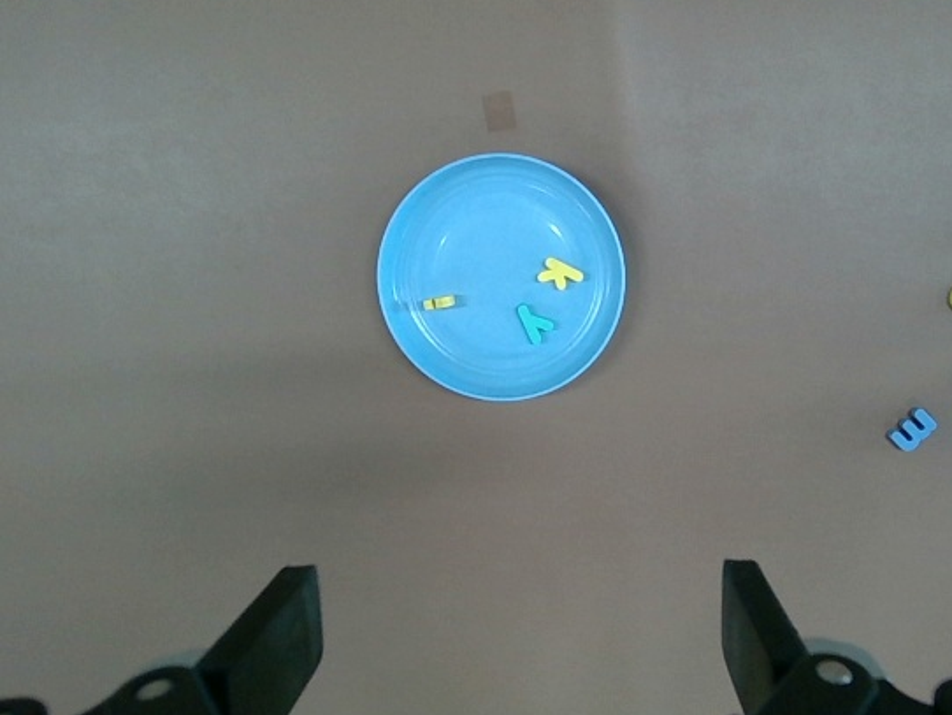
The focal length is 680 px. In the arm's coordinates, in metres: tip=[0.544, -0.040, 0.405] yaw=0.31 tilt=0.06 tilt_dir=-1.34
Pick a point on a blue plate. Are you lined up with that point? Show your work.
Blue plate: at (469, 239)
Spot straight below the gripper: (557, 321)
Gap right in the picture ≈ -0.069 m
Gap up in the picture ≈ 0.068 m
Picture right, in the arm's axes = (cos(yaw), sin(yaw)) = (cos(0.31), sin(0.31)) = (0.952, 0.305)
Picture up, in the arm's axes = (-sin(yaw), cos(yaw)) = (-0.305, 0.952)
Move = gap right · picture right + gap up · picture up = -0.069 · (0.952, 0.305) + 0.068 · (-0.305, 0.952) = (-0.086, 0.044) m
Goal = tip + move = (0.544, -0.040) + (-0.086, 0.044) = (0.458, 0.004) m
Length of the move = √((-0.086)² + 0.044²) = 0.097 m
Lined up (within 0.02 m)? 0.097 ≥ 0.02, so no
